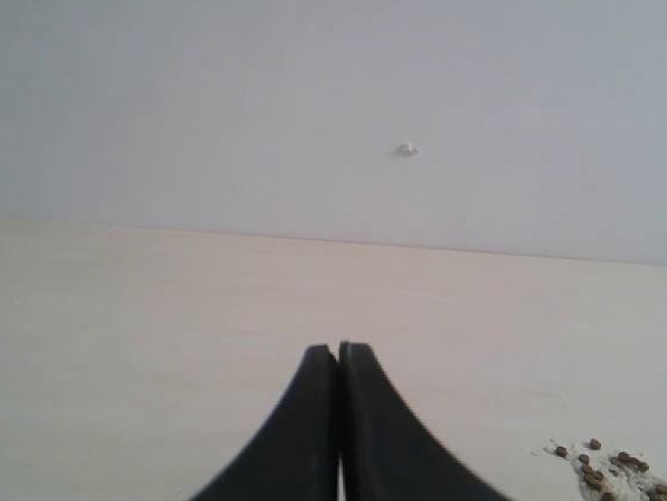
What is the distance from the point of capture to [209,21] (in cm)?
58.4

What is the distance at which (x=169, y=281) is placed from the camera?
0.572 m

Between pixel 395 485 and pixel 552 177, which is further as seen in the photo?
pixel 552 177

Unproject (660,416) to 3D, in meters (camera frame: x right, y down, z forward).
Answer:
(0.250, 0.127, 0.453)

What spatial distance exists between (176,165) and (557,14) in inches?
17.20

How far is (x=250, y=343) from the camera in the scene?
0.488 metres

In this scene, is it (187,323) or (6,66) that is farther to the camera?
(6,66)

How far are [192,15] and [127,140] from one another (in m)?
0.154

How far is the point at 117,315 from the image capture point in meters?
0.510

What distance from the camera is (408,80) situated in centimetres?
61.8

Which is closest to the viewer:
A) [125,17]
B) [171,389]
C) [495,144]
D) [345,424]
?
[345,424]

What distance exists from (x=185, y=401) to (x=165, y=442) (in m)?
0.042

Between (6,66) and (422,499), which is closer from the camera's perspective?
(422,499)

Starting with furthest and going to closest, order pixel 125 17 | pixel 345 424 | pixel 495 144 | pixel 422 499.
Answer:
pixel 495 144 → pixel 125 17 → pixel 345 424 → pixel 422 499

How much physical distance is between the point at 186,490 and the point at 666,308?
521 mm

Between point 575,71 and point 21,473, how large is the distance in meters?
0.611

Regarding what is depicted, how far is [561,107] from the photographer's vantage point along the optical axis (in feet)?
2.092

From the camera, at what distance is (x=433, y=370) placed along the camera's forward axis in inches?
18.80

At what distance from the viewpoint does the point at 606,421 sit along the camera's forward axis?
1.445ft

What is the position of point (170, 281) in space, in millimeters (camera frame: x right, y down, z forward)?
(-161, 30, 573)

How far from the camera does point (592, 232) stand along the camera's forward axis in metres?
0.708

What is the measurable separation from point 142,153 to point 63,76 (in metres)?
0.109

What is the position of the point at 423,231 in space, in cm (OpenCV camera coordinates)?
(10.9, -2.3, 69.9)
